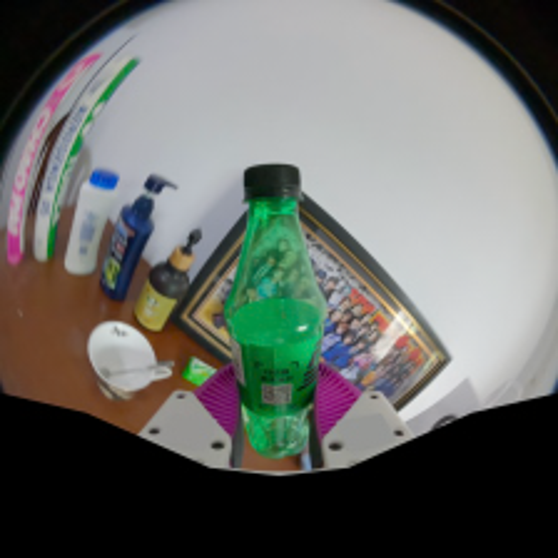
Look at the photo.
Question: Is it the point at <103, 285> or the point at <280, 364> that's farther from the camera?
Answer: the point at <103, 285>

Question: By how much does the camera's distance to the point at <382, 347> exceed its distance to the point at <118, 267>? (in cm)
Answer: around 13.0 cm

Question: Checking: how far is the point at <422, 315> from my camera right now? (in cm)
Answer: around 37.9 cm

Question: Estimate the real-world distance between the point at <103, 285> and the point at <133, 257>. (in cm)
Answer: around 10.7 cm

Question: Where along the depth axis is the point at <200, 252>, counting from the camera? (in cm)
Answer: around 45.5 cm

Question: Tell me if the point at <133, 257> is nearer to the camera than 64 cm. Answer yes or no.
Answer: yes

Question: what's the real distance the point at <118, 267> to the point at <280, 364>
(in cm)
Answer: around 34.2 cm

